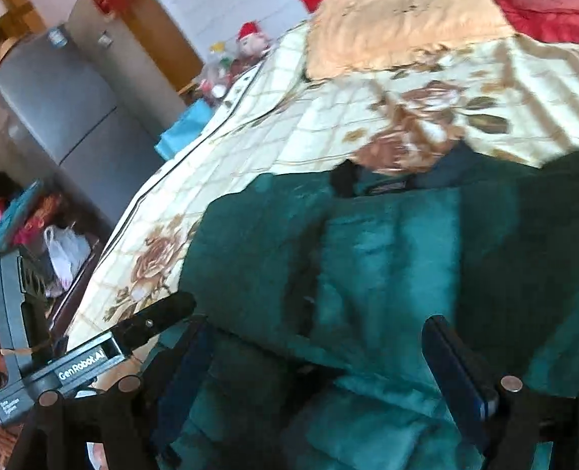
**Question:** Give me the depth of the spot near (69, 116).
**Answer:** 129.1 cm.

**Question:** Compute the depth of the spot at pixel (344, 436) in camera coordinates.
**Answer:** 16.9 cm.

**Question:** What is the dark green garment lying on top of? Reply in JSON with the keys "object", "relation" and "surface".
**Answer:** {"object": "dark green garment", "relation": "on", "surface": "floral-patterned fabric"}

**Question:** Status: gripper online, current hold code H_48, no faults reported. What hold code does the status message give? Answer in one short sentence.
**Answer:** The hold code is H_48.

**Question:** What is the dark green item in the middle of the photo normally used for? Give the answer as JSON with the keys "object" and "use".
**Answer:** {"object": "dark green garment", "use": "wearing as clothing"}

**Question:** For this image, is the spot at pixel (154, 94) less than 80 cm away from the camera?
**Answer:** Nope.

**Question:** Need depth of the spot at pixel (115, 63) from the camera.
**Answer:** 161.3 cm.

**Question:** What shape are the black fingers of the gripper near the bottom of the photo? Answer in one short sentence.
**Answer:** They are long and narrow with rounded tips.

